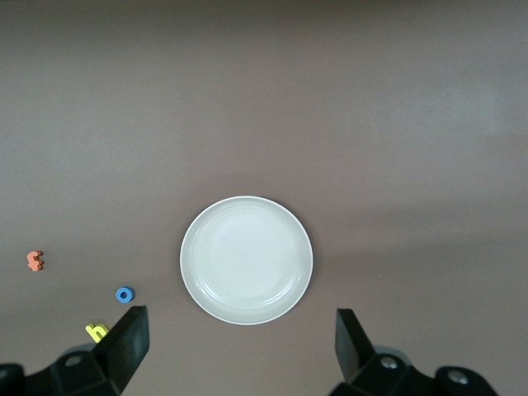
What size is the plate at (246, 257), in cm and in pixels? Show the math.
True size: about 19.9 cm
Opposite edges: (180, 260), (312, 260)
Apparent size = 312 - 180 = 132 px
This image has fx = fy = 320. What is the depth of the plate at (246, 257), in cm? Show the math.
Depth = focal length * true size / apparent size = 320 * 19.9 / 132 = 48.2 cm
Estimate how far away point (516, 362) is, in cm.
51.5
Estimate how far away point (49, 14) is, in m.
0.465
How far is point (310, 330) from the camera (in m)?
0.512
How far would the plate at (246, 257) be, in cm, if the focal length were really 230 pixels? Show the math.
Depth = focal length * true size / apparent size = 230 * 19.9 / 132 = 34.7 cm
